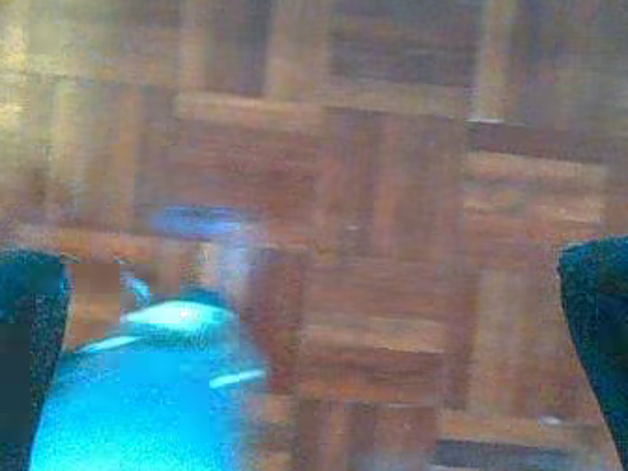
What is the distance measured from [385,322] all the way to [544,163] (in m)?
0.193

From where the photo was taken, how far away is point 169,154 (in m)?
0.635

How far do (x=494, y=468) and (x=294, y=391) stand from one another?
0.192m

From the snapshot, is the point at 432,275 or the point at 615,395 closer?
the point at 615,395

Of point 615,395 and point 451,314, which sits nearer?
point 615,395

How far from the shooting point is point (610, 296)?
0.291 ft

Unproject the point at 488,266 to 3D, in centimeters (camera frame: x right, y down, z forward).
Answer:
(15.1, 2.7, 66.0)

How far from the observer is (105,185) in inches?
25.01

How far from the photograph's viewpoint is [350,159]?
0.643 metres

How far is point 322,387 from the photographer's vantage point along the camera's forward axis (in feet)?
2.173

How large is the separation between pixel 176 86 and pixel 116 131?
6.3cm

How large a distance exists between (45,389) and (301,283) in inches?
21.86

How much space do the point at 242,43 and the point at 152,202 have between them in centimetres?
15.3

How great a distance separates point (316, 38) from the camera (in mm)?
631

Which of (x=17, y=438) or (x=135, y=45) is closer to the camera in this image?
(x=17, y=438)

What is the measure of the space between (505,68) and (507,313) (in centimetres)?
21.0

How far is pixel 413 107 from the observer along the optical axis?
64.1cm

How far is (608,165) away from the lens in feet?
2.155

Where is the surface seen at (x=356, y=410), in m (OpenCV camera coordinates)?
(0.037, 0.153, 0.666)

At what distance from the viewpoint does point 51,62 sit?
62.6cm

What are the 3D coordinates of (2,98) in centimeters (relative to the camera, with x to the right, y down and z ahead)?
(-25.9, -11.4, 62.5)
